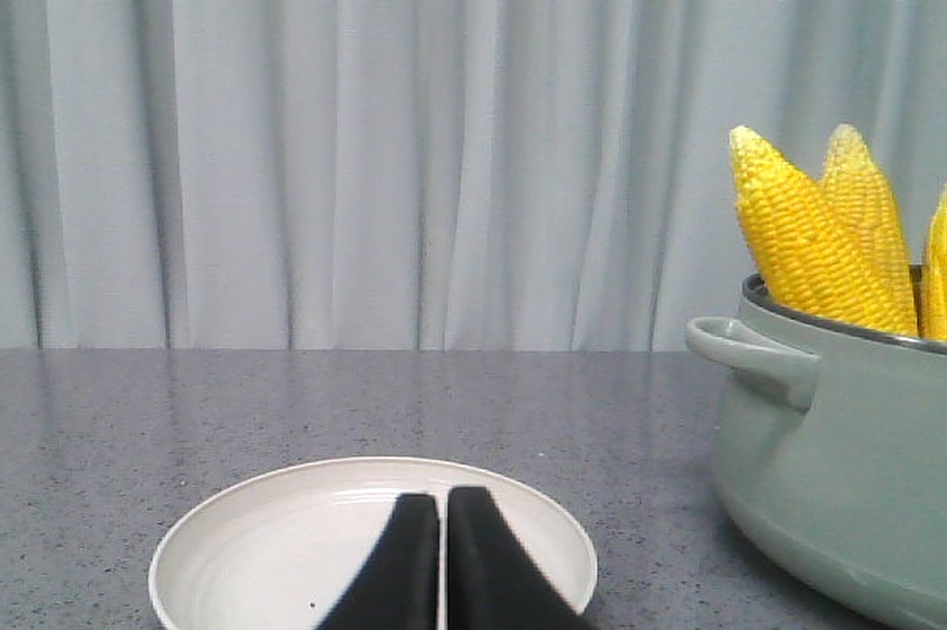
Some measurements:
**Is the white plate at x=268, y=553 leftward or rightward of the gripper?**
Should be left.

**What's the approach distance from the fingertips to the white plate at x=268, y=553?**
Still 21.4 centimeters.

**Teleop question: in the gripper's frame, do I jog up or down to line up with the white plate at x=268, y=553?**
Move the gripper down.

